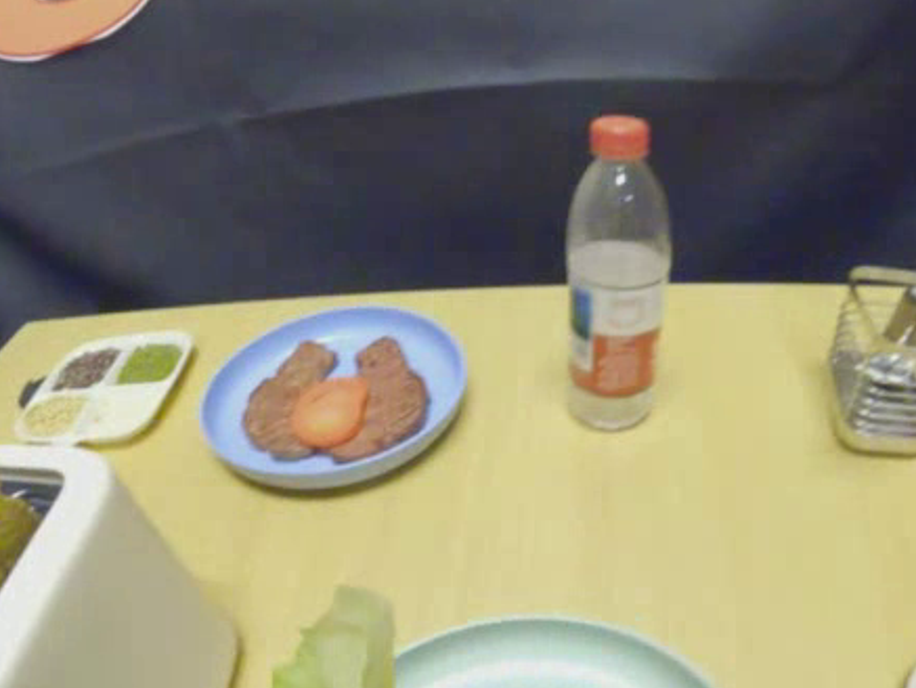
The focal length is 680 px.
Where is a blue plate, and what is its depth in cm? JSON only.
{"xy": [342, 326], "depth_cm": 58.3}
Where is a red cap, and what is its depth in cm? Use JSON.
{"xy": [613, 133], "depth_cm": 32.1}
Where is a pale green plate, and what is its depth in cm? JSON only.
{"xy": [510, 661], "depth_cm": 30.9}
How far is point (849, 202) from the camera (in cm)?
59.6
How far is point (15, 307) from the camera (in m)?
0.83
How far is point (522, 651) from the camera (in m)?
0.31
